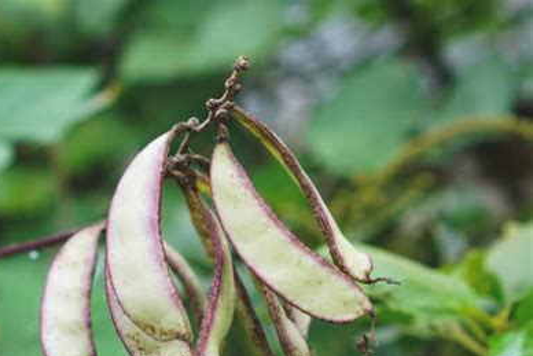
What's the camera depth reading for the curved pod @ (144, 248)?
54.1 centimetres.
What's the camera depth reading for the cluster of pods?
54.5 centimetres.
What's the camera depth reading for the purple-edged pod @ (73, 326)?
58.2 centimetres.
